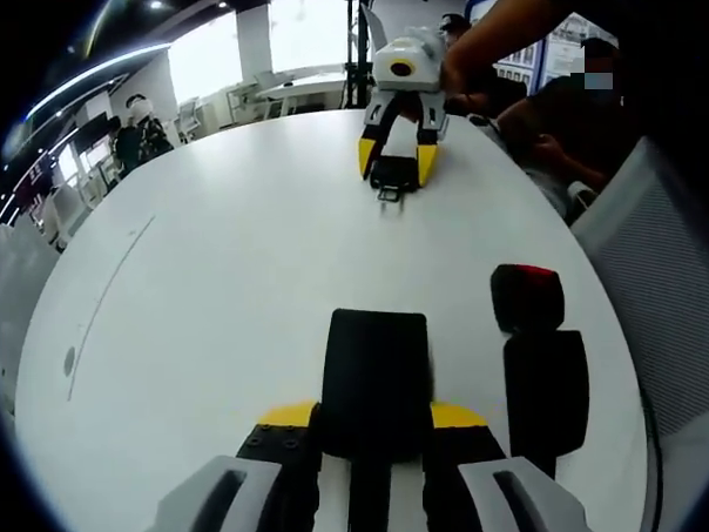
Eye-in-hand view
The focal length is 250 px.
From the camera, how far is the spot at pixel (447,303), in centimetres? approx. 16.2 cm
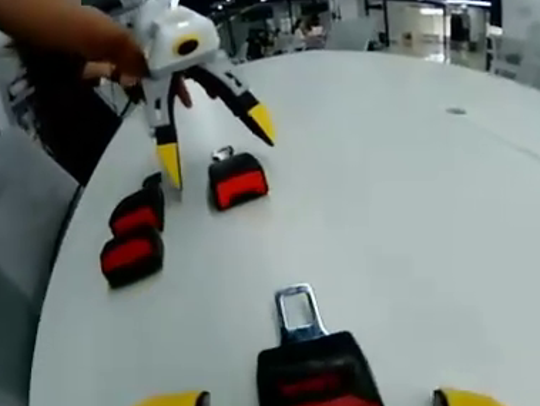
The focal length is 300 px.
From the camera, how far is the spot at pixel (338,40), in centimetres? approx. 161.8 cm
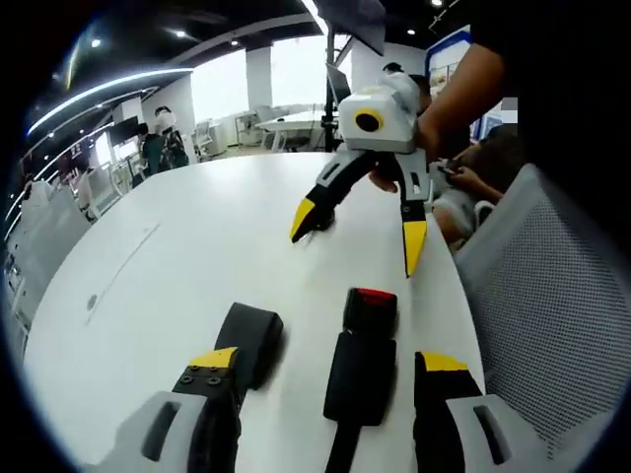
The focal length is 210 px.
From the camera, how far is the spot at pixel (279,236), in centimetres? approx. 30.9 cm
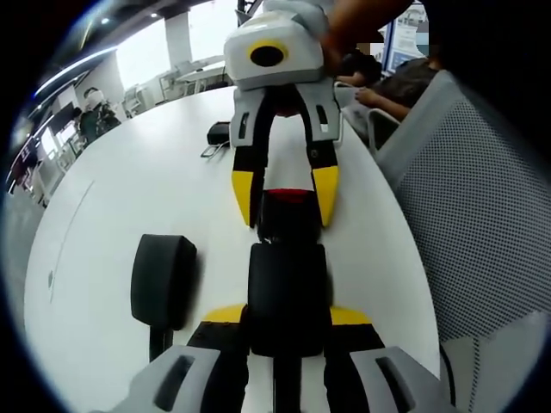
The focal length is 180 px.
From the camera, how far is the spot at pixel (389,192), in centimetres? approx. 18.8 cm
